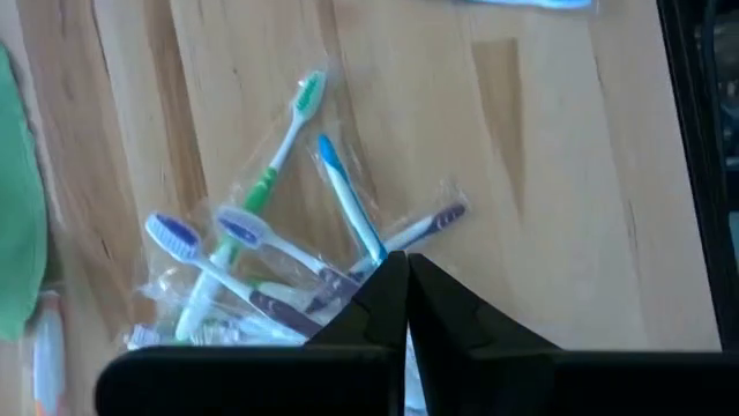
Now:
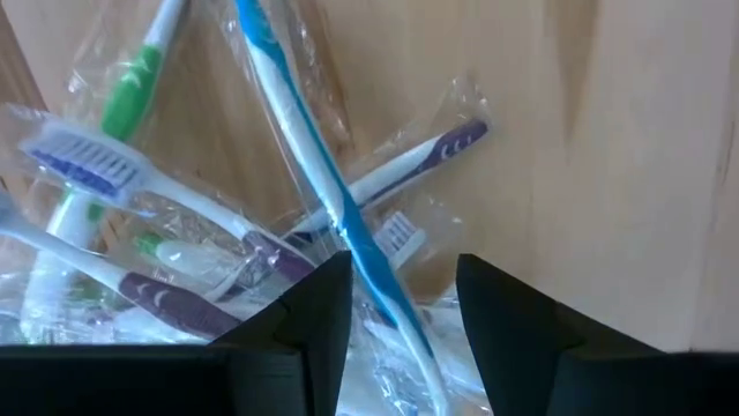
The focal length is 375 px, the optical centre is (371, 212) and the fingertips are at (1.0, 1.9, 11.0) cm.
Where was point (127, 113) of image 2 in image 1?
[260, 202]
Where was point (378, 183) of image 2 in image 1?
[399, 242]
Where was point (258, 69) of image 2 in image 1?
[331, 178]
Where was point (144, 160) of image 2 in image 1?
[267, 225]
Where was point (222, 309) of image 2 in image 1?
[307, 317]
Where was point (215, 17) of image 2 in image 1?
[308, 151]
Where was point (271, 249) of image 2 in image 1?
[336, 278]
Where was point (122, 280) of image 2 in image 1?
[250, 294]
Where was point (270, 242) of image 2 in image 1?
[337, 275]
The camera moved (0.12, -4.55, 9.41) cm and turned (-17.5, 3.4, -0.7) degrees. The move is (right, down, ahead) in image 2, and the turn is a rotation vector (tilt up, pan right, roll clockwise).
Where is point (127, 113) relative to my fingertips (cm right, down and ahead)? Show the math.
In image 1: (260, 202)
Lens distortion: small
Corrected for the turn = (260, 202) rotated by (17.5, -3.4, 0.7) degrees = (229, 80)
Parallax in x = 229 − 127 = 102 px
Pixels from centre = 229 − 371 = -142 px
Depth = (focal length × move right − pixels from centre × move ahead) / parallax = (375 × 0.12 − (-142) × 9.41) / 102 = (45 − (-1336.22)) / 102 = 1381.22 / 102 = 13.5 cm
Right of the camera = (x − centre x) × depth / focal length = (127 − 371) × 13.5 / 375 = -8.8 cm
Down from the camera = (y − centre y) × depth / focal length = (113 − 212) × 13.5 / 375 = -3.6 cm
From the fingertips = (right, down, depth) − fingertips = (-8.8, -3.6, 13.5) − (1.0, 1.9, 11.0) = (-9.8, -5.5, 2.5) cm
Would the fingertips close on that exact spot? no
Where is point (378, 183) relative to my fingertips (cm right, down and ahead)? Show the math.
In image 1: (399, 242)
Lens distortion: small
Corrected for the turn = (399, 242) rotated by (17.5, -3.4, 0.7) degrees = (377, 126)
Parallax in y = 126 − 183 = -57 px
Pixels from centre = 126 − 212 = -86 px
Depth = (focal length × move down − pixels from centre × move ahead) / parallax = (375 × (-4.55) − (-86) × 9.41) / (-57) = (-1706.25 − (-809.26)) / (-57) = -896.99 / (-57) = 15.7 cm
Right of the camera = (x − centre x) × depth / focal length = (378 − 371) × 15.7 / 375 = 0.3 cm
Down from the camera = (y − centre y) × depth / focal length = (183 − 212) × 15.7 / 375 = -1.2 cm
From the fingertips = (right, down, depth) − fingertips = (0.3, -1.2, 15.7) − (1.0, 1.9, 11.0) = (-0.7, -3.1, 4.7) cm
Would the fingertips close on that exact spot? no
